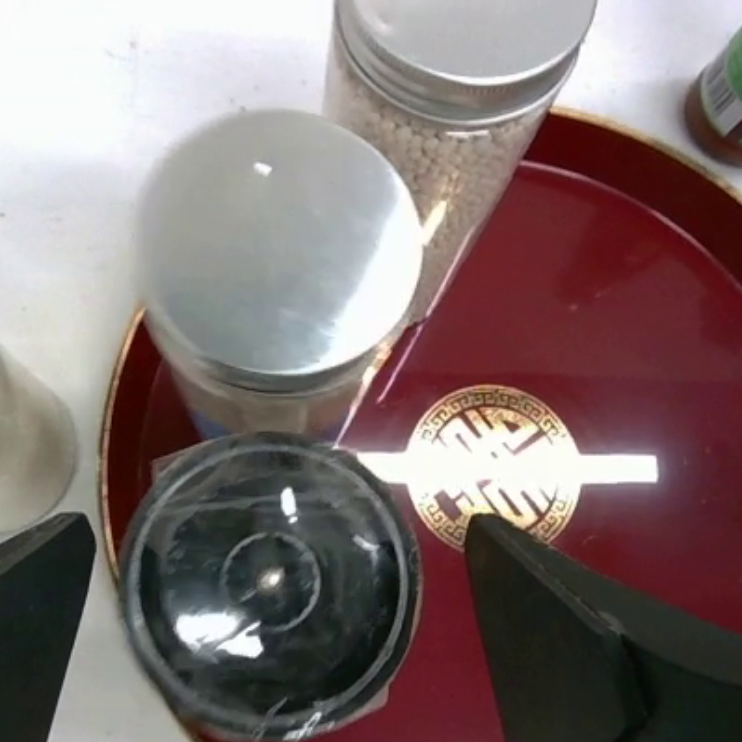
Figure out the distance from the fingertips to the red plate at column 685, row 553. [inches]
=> About 8.3 inches straight-line.
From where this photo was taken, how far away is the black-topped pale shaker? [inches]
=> The black-topped pale shaker sits about 5.8 inches away.
